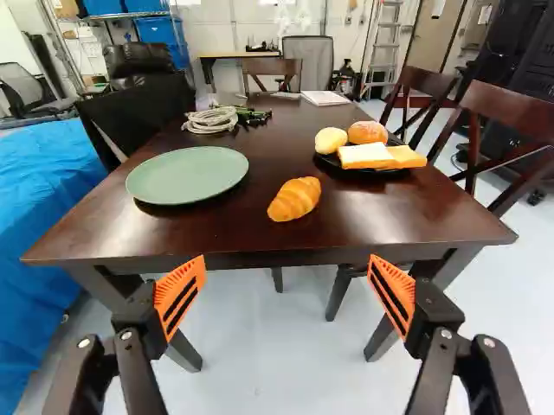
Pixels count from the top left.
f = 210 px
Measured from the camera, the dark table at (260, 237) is 32.5 cm away.
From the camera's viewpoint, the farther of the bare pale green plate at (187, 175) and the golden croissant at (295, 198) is the bare pale green plate.
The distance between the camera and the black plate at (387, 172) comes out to 45.3 cm.
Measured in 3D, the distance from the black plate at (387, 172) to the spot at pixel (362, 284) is 74.2 cm.
